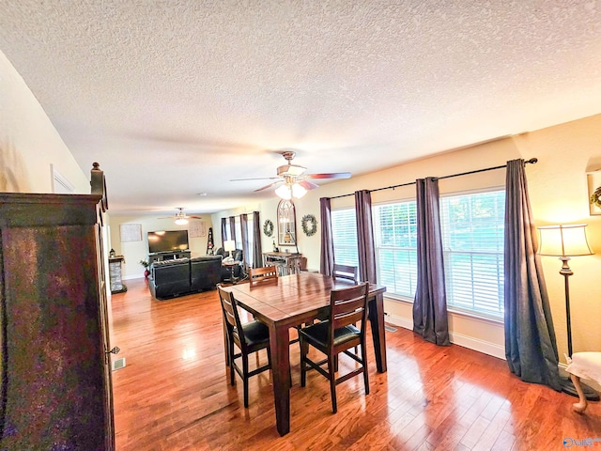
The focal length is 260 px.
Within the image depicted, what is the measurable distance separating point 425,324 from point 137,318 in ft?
15.8

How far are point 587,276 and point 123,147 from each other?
168 inches

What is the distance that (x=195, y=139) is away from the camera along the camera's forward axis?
223 centimetres

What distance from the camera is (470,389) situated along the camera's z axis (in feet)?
7.58

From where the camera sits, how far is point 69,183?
2.14 metres

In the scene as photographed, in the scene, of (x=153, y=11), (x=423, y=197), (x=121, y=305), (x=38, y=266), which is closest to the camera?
(x=38, y=266)

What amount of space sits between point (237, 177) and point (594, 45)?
3560mm

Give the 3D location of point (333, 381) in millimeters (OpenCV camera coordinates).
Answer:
(272, 1268, 2090)

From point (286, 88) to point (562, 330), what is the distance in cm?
322

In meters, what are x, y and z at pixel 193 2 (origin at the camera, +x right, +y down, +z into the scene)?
(-0.37, -0.78, 0.90)

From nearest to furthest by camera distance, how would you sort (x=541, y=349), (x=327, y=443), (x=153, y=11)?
(x=153, y=11) < (x=327, y=443) < (x=541, y=349)

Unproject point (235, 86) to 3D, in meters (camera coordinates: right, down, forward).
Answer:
(-0.37, -0.79, 1.45)

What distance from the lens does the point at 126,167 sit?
297 cm

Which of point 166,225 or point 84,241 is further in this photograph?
point 166,225

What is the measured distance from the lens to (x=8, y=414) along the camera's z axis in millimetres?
690

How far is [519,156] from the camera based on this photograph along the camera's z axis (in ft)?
8.49

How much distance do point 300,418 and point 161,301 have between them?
499 cm

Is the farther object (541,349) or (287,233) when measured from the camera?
(287,233)

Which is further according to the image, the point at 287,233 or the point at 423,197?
the point at 287,233

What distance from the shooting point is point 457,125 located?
2197mm

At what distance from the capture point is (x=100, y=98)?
1.48 m

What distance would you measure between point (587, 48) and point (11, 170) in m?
2.74

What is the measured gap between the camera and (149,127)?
1927 millimetres
